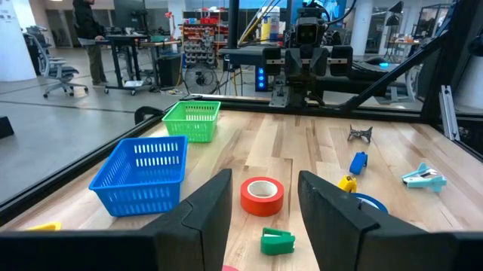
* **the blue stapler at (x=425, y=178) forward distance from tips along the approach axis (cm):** 25.8
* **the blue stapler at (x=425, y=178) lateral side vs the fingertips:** right
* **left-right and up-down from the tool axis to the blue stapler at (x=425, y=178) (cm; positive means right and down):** (28.9, 14.3)
